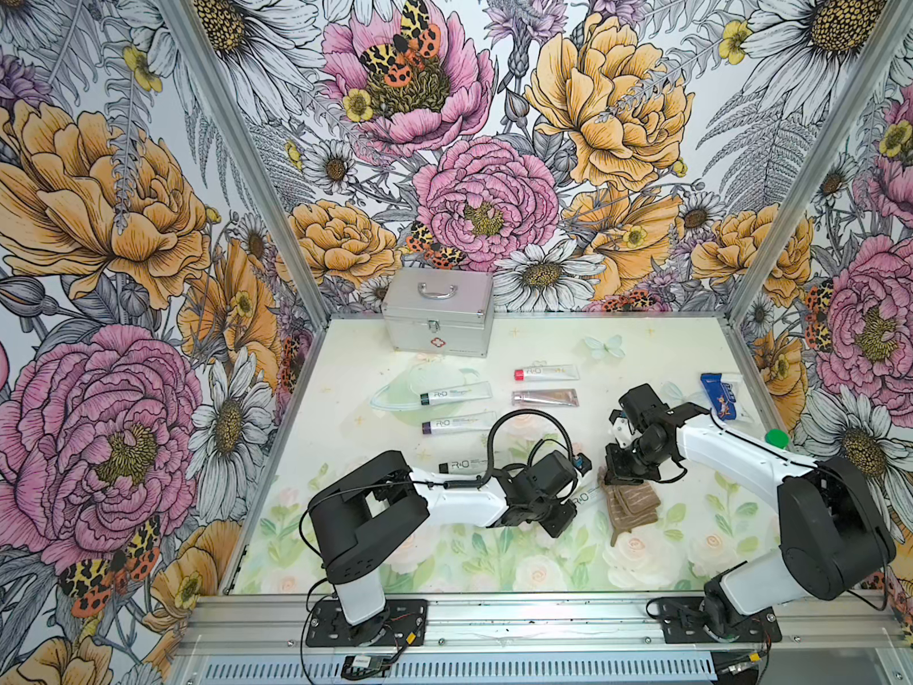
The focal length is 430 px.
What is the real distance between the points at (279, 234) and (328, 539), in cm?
82.6
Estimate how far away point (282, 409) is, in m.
1.072
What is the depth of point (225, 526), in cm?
85.8
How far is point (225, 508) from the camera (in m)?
0.854
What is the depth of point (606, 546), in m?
0.838
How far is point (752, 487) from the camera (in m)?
0.532
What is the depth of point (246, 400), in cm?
92.6
